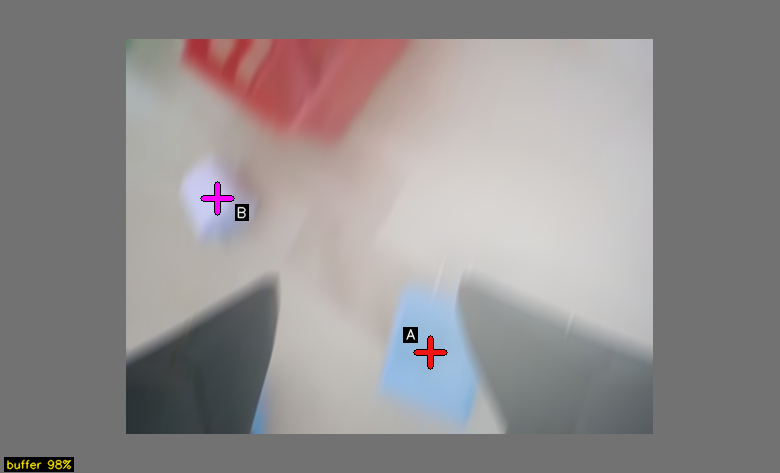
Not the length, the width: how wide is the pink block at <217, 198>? roughly 0.044 m
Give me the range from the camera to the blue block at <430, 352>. roughly 0.171 m
